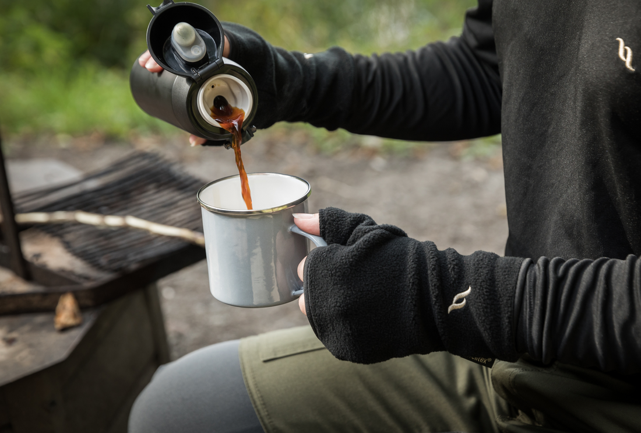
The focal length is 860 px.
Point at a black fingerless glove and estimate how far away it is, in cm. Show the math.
Position in the image: (406, 294)
Opposite edges: (305, 273), (512, 317)
Span in the image = sqrt((512 - 305)**2 + (317 - 273)**2) = 212 px
Physical span ~ 14.9 cm
Distance = focal length * physical span / span in the image = 860 * 14.9 / 212 = 60.4 cm
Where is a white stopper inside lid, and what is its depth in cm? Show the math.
Position in the image: (187, 42)
Opposite edges: (175, 24), (199, 59)
Span in the image = sqrt((199 - 175)**2 + (59 - 24)**2) = 42 px
Physical span ~ 3.2 cm
Distance = focal length * physical span / span in the image = 860 * 3.2 / 42 = 65.5 cm
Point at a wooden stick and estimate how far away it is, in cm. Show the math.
Position in the image: (109, 223)
Opposite edges: (17, 214), (204, 236)
Span in the image = sqrt((204 - 17)**2 + (236 - 214)**2) = 188 px
Physical span ~ 20.7 cm
Distance = focal length * physical span / span in the image = 860 * 20.7 / 188 = 94.7 cm
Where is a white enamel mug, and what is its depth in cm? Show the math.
Position in the image: (255, 238)
Opposite edges: (254, 306), (256, 173)
Span in the image = sqrt((256 - 254)**2 + (306 - 173)**2) = 133 px
Physical span ~ 10.1 cm
Distance = focal length * physical span / span in the image = 860 * 10.1 / 133 = 65.3 cm
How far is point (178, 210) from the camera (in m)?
0.96
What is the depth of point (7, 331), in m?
0.84
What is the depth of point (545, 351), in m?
0.58
